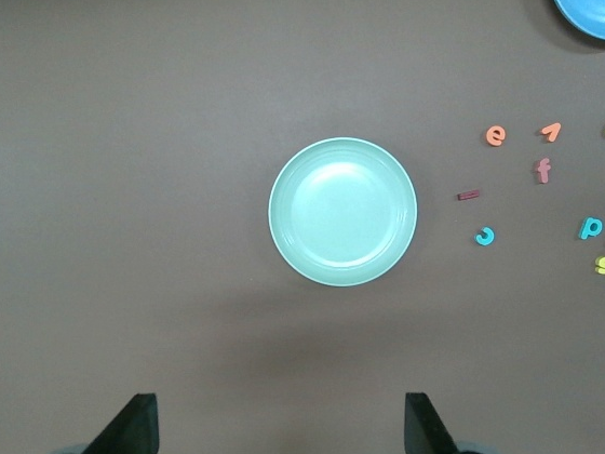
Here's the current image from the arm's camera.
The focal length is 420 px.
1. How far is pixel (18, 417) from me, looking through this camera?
0.619 m, roughly.
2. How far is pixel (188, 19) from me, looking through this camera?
0.563 m, roughly.
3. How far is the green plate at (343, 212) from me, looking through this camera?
0.577 m, roughly.
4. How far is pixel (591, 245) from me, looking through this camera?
0.581 m, roughly.
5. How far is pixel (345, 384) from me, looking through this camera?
0.606 m, roughly.
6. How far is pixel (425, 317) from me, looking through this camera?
0.595 m, roughly.
